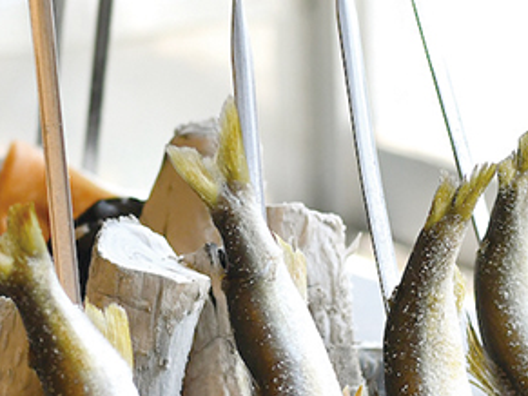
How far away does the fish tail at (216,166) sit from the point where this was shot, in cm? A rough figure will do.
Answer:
80 cm
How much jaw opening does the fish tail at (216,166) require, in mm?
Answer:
28 mm
